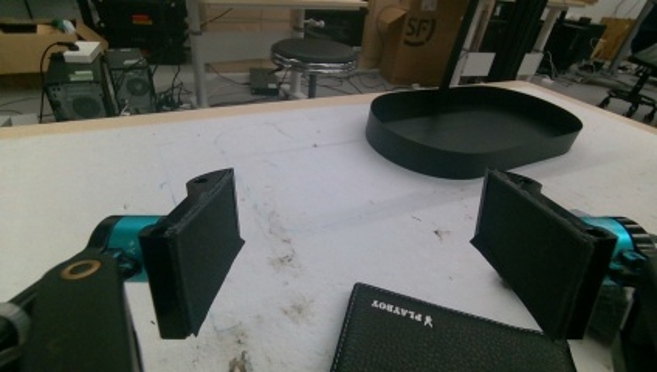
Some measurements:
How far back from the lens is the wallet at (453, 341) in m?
0.168
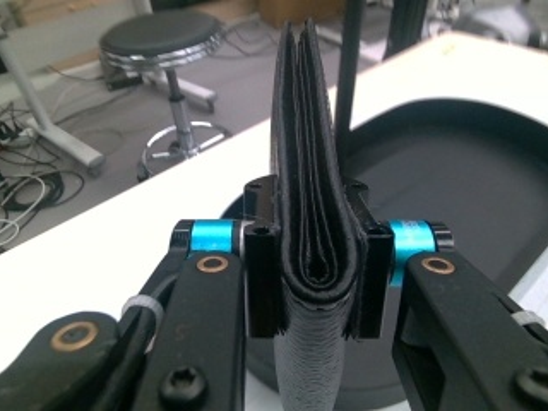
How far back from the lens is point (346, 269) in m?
0.080
